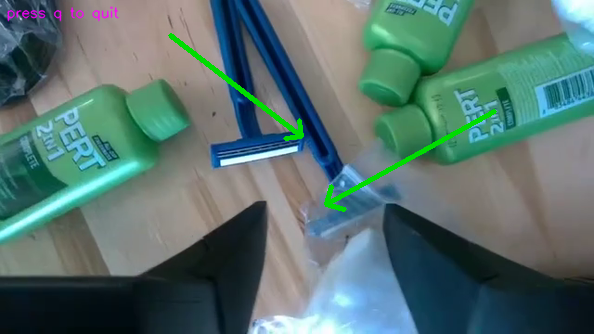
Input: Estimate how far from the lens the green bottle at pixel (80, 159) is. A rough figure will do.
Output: ~116 mm.
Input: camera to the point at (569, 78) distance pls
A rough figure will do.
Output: ~126 mm.
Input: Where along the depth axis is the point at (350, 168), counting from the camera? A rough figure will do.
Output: ~140 mm.
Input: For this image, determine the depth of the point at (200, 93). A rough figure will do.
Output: ~143 mm.
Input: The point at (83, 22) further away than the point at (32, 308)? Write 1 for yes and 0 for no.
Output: 1
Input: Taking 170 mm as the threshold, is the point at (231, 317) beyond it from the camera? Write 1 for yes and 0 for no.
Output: 0
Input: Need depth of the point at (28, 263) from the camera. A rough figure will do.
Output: ~136 mm.
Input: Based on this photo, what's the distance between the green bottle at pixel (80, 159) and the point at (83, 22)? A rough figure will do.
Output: ~73 mm.
